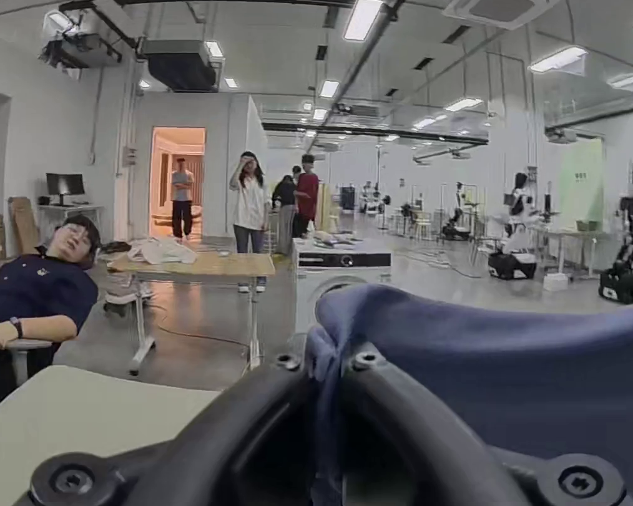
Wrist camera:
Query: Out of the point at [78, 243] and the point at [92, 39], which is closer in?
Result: the point at [78, 243]
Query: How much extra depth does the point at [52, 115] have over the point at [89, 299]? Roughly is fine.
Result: Something like 3.2 metres.
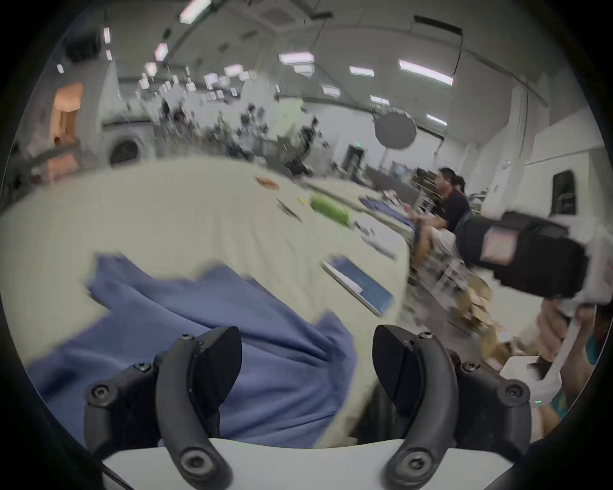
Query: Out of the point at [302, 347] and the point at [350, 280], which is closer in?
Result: the point at [302, 347]
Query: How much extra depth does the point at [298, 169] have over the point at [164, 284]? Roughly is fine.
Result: Something like 3.8 metres.
